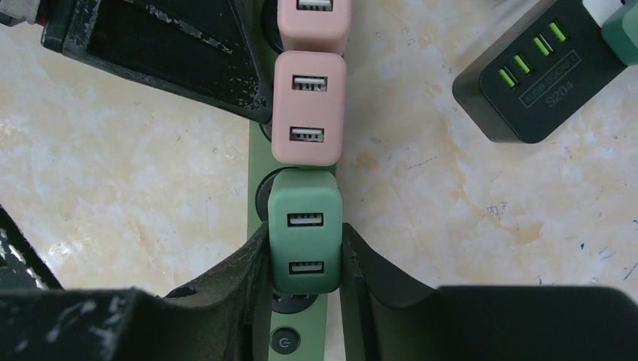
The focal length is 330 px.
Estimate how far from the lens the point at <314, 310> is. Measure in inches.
7.1in.
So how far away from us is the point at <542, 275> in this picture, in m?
0.209m.
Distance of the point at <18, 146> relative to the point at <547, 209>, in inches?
12.8in.
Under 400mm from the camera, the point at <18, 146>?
Yes.
